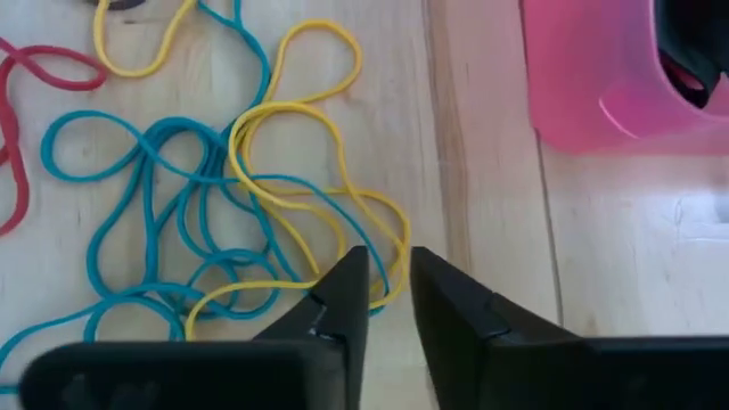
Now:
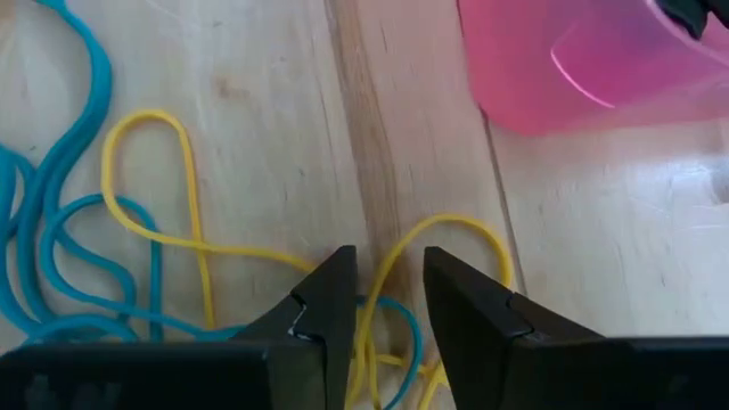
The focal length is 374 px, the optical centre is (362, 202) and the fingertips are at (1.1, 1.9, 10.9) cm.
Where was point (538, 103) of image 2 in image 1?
[583, 130]
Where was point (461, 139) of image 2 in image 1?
[519, 152]
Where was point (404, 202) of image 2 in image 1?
[473, 196]
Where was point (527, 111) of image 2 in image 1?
[574, 135]
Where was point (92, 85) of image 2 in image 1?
[261, 83]
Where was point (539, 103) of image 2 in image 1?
[584, 130]
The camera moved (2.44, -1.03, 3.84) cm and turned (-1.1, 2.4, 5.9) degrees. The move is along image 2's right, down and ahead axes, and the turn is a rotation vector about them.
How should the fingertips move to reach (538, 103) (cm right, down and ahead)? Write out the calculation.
Match in image 1: (583, 130)
Lens distortion: small, but the parallax is too slight for a reliable depth
Estimated depth ≈ 9.0 cm
Right of the camera = (x - centre x) × depth / focal length = (538 - 362) × 9.0 / 374 = 4.2 cm
Down from the camera = (y - centre y) × depth / focal length = (103 - 202) × 9.0 / 374 = -2.4 cm
From the fingertips = (right, down, depth) - fingertips = (4.2, -2.4, 9.0) - (1.1, 1.9, 10.9) = (3.1, -4.3, -1.9) cm
Between the fingers? no
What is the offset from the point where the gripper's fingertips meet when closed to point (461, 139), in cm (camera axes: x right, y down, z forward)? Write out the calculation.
Match in image 1: (519, 152)
Lens distortion: small
Without the rotation = (519, 152) rotated by (1.1, -2.4, -5.9) degrees = (495, 131)
Shift in x = 495 - 461 = 34 px
Pixels from centre = 495 - 362 = 133 px
Depth = (focal length × move right - pixels from centre × move ahead) / shift = (374 × 2.44 - 133 × 3.84) / 34 = (912.56 - 510.72) / 34 = 401.84 / 34 = 11.8 cm
Right of the camera = (x - centre x) × depth / focal length = (461 - 362) × 11.8 / 374 = 3.1 cm
Down from the camera = (y - centre y) × depth / focal length = (139 - 202) × 11.8 / 374 = -2.0 cm
From the fingertips = (right, down, depth) - fingertips = (3.1, -2.0, 11.8) - (1.1, 1.9, 10.9) = (2.0, -3.9, 0.9) cm
Between the fingers? no
